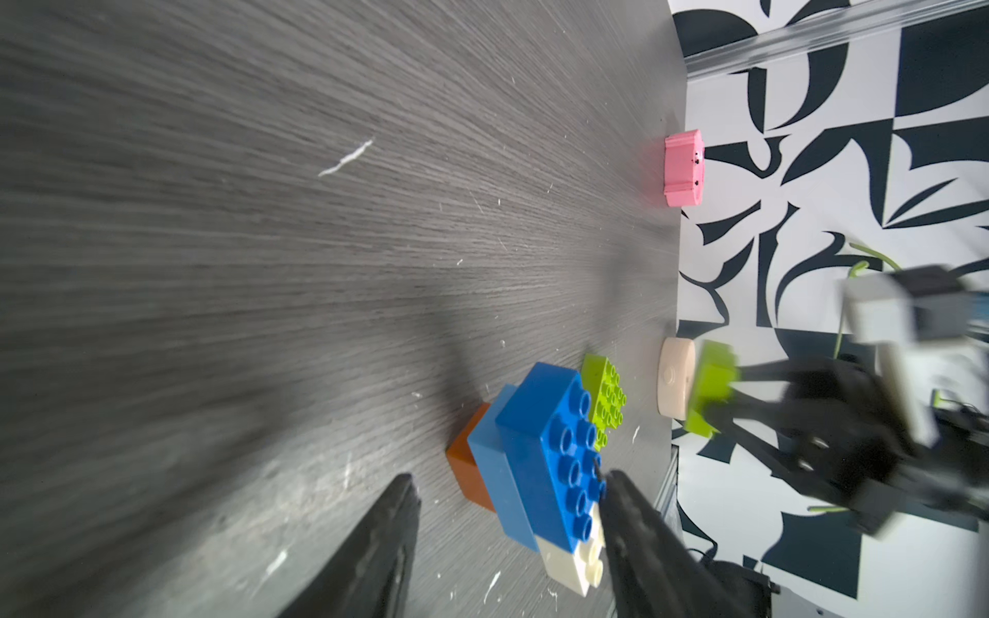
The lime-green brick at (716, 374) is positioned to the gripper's right.
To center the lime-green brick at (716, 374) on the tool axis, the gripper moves 0.151 meters right and 0.069 meters down.
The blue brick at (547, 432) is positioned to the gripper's right.
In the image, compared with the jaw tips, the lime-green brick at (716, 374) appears higher.
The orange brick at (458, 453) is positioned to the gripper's left.
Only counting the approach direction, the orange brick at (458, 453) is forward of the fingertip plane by 0.046 meters.
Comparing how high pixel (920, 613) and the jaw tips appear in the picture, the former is lower.
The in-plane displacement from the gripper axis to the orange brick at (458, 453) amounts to 0.020 meters left and 0.040 meters down.
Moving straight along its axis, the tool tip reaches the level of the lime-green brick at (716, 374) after 0.133 meters.
